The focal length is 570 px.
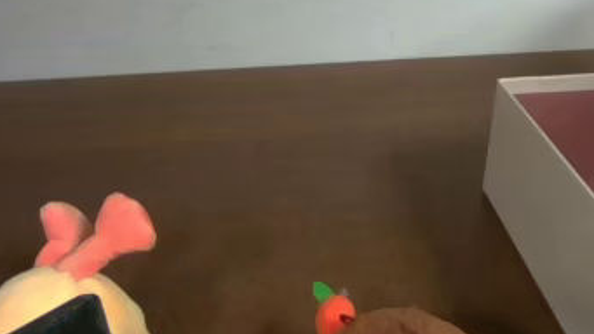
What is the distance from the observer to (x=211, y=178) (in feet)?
1.487

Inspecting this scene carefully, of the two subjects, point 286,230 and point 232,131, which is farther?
point 232,131

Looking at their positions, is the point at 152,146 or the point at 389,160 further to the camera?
the point at 152,146

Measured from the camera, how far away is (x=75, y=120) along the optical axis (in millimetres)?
545

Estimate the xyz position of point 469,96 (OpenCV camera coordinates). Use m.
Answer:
(0.173, -0.071, 0.547)

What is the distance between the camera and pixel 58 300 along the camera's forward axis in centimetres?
26.4

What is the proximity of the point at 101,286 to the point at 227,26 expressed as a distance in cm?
38.4

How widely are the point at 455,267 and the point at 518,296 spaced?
1.68 inches

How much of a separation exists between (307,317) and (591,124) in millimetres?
244

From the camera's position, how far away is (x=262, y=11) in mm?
595

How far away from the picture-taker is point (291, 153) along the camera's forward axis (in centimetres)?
47.5

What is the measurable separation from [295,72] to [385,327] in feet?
1.432

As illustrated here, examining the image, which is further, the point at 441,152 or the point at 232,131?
the point at 232,131

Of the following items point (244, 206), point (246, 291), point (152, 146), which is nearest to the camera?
point (246, 291)

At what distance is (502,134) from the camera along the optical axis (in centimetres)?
35.5

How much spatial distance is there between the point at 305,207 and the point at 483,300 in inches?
5.65

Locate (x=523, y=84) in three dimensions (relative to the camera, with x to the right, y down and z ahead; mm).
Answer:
(154, -56, 363)

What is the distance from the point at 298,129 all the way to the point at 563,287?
0.903 ft

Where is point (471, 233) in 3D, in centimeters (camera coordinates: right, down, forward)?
(11.9, 4.6, 37.8)

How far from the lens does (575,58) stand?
0.617 meters

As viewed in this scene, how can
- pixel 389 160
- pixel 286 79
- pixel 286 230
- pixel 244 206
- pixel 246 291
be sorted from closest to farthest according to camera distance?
pixel 246 291, pixel 286 230, pixel 244 206, pixel 389 160, pixel 286 79

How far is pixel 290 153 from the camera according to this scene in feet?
1.560

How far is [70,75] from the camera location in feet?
2.054
